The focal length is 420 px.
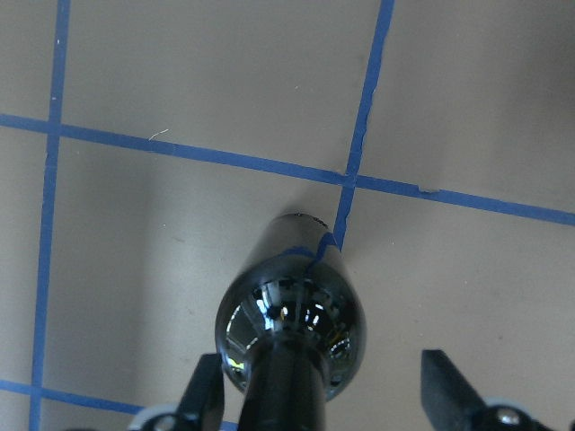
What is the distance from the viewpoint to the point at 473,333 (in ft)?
1.155

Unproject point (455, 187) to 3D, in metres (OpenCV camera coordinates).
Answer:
(0.130, -0.021, 0.330)

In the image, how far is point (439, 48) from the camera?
1.022 ft

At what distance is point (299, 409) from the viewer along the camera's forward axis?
12.8cm

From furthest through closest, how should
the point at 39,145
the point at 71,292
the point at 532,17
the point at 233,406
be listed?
1. the point at 71,292
2. the point at 39,145
3. the point at 532,17
4. the point at 233,406

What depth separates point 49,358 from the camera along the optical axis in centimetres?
37.0

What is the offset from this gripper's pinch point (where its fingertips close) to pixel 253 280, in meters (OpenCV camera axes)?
(-0.029, -0.029, 0.030)

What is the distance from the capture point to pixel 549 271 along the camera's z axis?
34.0 centimetres

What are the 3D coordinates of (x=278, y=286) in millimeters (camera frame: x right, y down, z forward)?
(-7, 33, 184)

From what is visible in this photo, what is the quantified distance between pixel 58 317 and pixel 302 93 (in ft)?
0.931

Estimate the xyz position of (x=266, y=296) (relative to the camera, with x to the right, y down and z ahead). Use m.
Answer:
(-0.012, 0.037, 0.183)

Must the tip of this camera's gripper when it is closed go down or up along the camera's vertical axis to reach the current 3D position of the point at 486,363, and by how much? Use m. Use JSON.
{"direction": "down", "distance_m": 0.069}

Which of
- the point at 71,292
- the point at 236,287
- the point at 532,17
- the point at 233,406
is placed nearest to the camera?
the point at 233,406

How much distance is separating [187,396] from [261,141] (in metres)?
0.237

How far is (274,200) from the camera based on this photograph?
0.337 metres

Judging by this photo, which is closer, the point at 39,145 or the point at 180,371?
the point at 39,145

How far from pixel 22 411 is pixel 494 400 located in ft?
1.407

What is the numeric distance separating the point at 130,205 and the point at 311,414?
26.5cm

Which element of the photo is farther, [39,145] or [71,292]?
[71,292]

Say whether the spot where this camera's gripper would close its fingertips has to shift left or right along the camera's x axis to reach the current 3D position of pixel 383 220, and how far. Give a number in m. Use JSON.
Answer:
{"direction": "right", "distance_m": 0.062}

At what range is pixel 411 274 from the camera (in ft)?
1.129

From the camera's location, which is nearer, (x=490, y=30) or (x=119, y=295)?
(x=490, y=30)

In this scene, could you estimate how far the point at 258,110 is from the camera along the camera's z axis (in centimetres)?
32.4

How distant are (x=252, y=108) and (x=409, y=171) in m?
0.133

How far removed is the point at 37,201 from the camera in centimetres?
34.4

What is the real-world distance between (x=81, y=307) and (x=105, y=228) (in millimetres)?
76

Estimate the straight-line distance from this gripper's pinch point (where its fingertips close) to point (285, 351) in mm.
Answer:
15
